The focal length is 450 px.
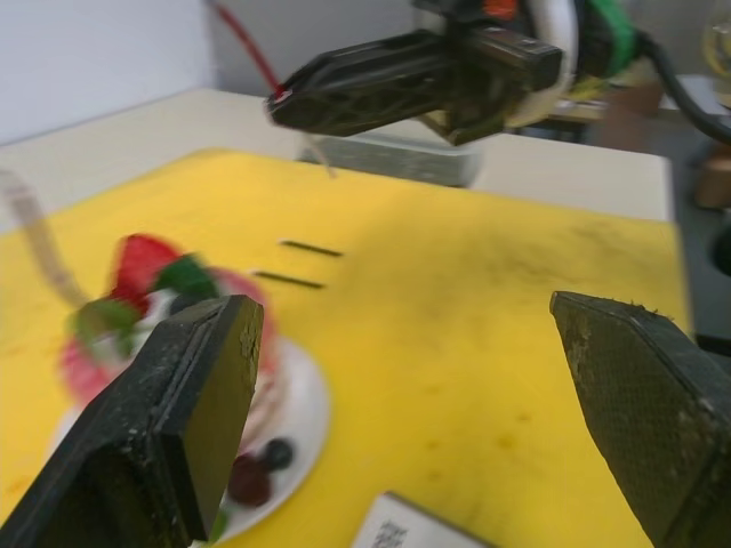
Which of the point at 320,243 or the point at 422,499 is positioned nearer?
the point at 422,499

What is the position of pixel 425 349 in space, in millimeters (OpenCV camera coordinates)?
(36, 43, 271)

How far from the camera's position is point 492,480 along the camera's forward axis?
206 mm

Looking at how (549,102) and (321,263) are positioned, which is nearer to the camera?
(549,102)

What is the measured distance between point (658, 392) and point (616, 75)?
187 mm

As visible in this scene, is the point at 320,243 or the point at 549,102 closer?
the point at 549,102

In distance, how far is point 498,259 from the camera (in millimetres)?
352

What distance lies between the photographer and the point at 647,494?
69mm

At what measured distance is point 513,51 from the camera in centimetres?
15.5

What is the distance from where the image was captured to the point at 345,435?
22.2 cm

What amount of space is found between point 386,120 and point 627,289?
236 millimetres

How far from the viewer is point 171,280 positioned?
181 millimetres

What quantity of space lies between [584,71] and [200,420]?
0.215 metres

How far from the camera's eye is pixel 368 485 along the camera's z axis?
20.1 centimetres

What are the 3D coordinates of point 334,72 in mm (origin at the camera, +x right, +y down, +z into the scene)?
(-12, -80, 174)

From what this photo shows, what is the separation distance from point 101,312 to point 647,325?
0.530 feet

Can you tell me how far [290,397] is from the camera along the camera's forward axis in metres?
0.212

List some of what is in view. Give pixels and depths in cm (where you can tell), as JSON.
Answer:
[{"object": "red candle", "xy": [247, 45]}, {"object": "cake", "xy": [267, 394], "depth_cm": 18.2}]
